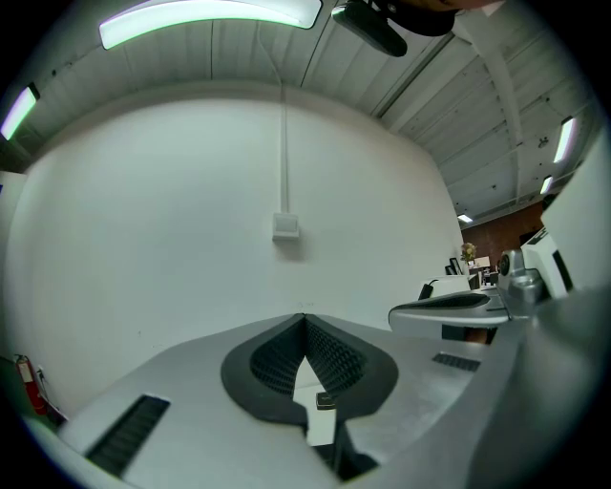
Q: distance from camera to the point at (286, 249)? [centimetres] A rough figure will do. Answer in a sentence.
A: The range from the camera to the point at (286, 249) is 50 cm.
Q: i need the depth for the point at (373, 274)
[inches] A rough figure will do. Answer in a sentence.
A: Looking through the camera, the point at (373, 274) is about 23 in away.
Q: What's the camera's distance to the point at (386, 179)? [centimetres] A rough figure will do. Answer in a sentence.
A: The point at (386, 179) lies at roughly 80 cm from the camera.
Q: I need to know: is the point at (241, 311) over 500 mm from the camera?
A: No.
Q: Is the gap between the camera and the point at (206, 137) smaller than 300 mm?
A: No.
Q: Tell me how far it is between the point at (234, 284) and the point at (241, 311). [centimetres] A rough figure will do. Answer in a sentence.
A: The distance separating the point at (234, 284) and the point at (241, 311) is roughly 9 cm.
